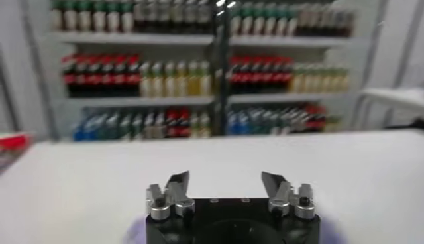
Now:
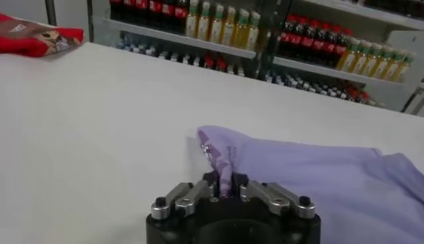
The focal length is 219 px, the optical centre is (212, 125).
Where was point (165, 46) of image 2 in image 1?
[128, 109]
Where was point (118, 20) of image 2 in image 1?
[77, 98]
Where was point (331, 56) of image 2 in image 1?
[280, 83]
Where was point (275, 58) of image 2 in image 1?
[230, 97]
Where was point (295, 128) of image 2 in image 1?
[238, 185]
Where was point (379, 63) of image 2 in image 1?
[324, 80]
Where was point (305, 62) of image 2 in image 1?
[259, 94]
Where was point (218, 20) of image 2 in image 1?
[171, 76]
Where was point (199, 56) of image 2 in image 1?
[163, 110]
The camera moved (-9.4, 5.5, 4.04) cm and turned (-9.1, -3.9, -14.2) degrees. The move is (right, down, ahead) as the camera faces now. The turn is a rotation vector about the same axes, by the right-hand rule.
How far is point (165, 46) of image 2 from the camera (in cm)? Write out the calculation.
Same point in image 1: (128, 109)
Lens distortion: small
Corrected for the turn = (128, 109) rotated by (9.1, 3.9, 14.2) degrees = (153, 56)
Parallax in x = 153 - 165 = -12 px
Pixels from centre = 153 - 212 = -59 px
Depth = (focal length * move right - pixels from centre * move ahead) / parallax = (219 * (-9.4) - (-59) * 4.04) / (-12) = (-2058.6 - (-238.36)) / (-12) = -1820.24 / (-12) = 151.7 cm
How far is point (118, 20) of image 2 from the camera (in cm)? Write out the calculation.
Same point in image 1: (77, 98)
Lens distortion: small
Corrected for the turn = (77, 98) rotated by (9.1, 3.9, 14.2) degrees = (106, 33)
Parallax in y = 33 - 20 = 13 px
Pixels from centre = 33 - 125 = -92 px
Depth = (focal length * move down - pixels from centre * move ahead) / parallax = (219 * 5.5 - (-92) * 4.04) / 13 = (1204.5 - (-371.68)) / 13 = 1576.18 / 13 = 121.2 cm
